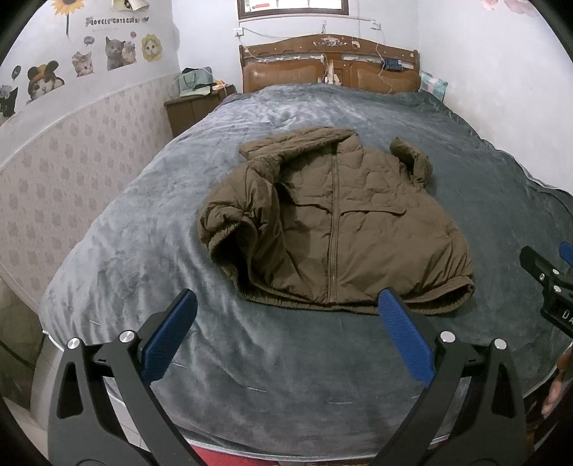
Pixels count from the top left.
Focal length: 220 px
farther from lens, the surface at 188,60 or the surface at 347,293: The surface at 188,60.
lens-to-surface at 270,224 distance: 32.8 cm.
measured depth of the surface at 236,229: 30.4 cm.
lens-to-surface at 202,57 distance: 200.3 cm.
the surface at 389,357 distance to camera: 25.5 cm.
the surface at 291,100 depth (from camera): 143.4 cm.
